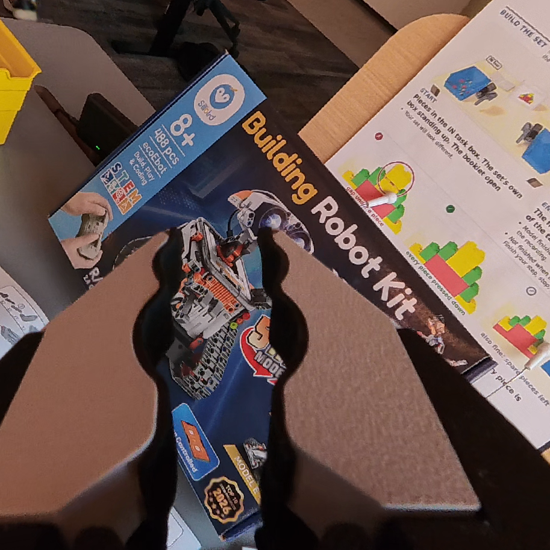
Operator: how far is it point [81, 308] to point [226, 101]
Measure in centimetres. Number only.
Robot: 34.1
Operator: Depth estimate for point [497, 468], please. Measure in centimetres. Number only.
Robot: 7.2
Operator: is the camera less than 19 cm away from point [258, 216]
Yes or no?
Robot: no
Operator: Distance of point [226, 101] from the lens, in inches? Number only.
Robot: 15.8
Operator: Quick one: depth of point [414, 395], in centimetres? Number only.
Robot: 8.3
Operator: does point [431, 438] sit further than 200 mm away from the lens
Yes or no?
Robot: no
